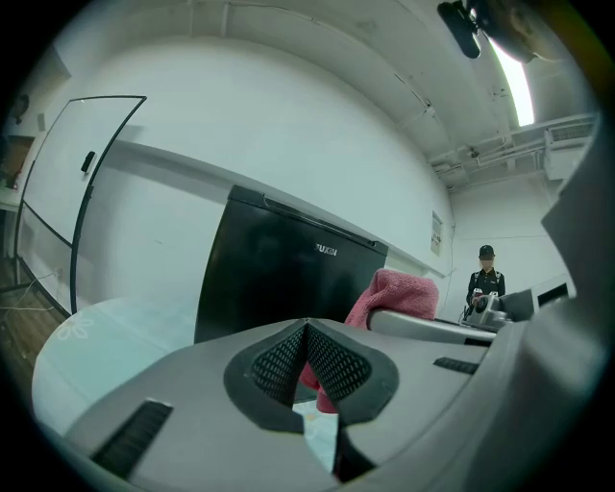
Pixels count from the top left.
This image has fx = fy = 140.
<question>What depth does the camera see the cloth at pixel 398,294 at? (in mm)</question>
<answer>99 mm</answer>
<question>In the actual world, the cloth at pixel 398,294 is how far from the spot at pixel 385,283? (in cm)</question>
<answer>1.3 cm</answer>
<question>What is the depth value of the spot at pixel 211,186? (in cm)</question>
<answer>72.9 cm</answer>
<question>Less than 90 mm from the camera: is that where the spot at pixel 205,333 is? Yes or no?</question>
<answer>no</answer>
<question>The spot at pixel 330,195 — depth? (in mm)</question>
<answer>880 mm</answer>
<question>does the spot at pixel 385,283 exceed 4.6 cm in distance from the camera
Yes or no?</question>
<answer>yes</answer>
